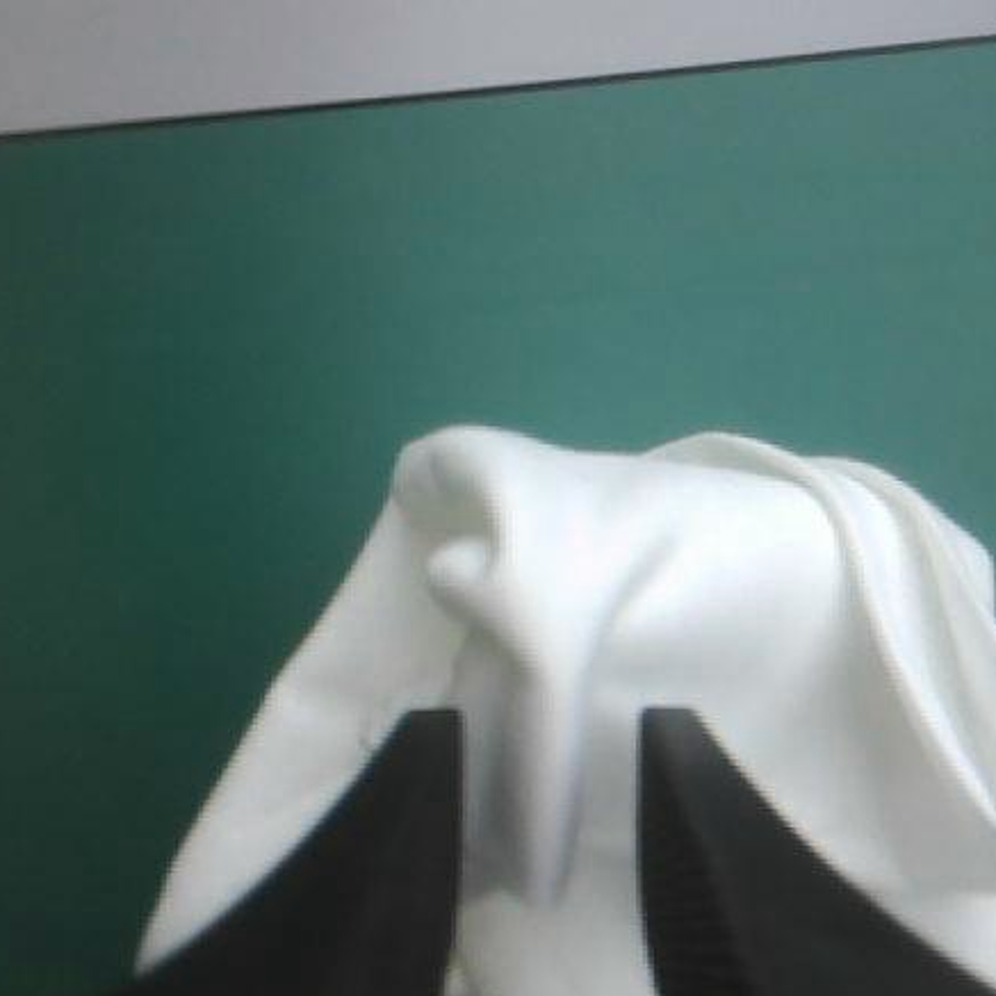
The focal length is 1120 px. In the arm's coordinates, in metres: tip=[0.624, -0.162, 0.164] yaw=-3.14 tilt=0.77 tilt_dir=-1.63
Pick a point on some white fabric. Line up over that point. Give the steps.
White fabric: at (871, 696)
Where the gripper would land: (535, 851)
Error right in the picture ≈ 0.048 m
Error up in the picture ≈ 0.018 m
Picture right, in the arm's axes = (cos(yaw), sin(yaw)) = (cos(-3.14), sin(-3.14)) = (-1.000, -0.002)
Picture up, in the arm's axes = (-sin(yaw), cos(yaw)) = (0.002, -1.000)
Move = error right × picture right + error up × picture up = 0.048 × (-1.000, -0.002) + 0.018 × (0.002, -1.000) = (-0.048, -0.018) m
Target = tip + move = (0.624, -0.162) + (-0.048, -0.018) = (0.576, -0.180) m
Distance to move = √((-0.048)² + (-0.018)²) = 0.051 m
Lined up already (within 0.02 m)? 0.051 ≥ 0.02, so no
